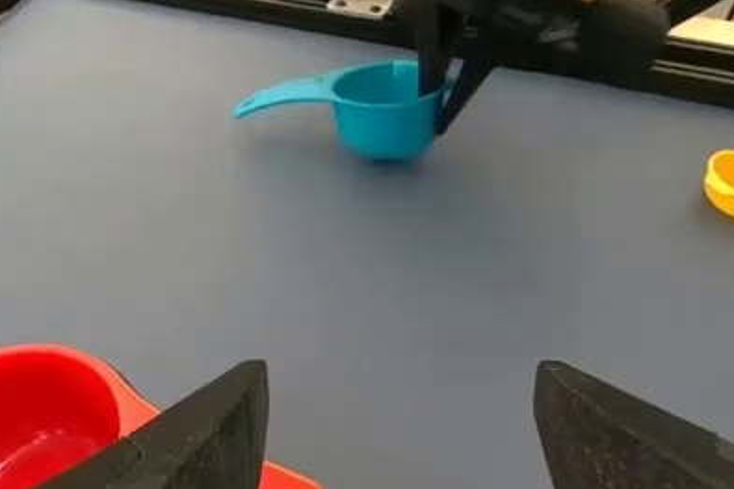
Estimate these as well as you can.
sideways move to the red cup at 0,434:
12.6 centimeters to the left
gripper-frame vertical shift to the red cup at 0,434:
6.0 centimeters down
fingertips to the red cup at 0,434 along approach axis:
7.2 centimeters
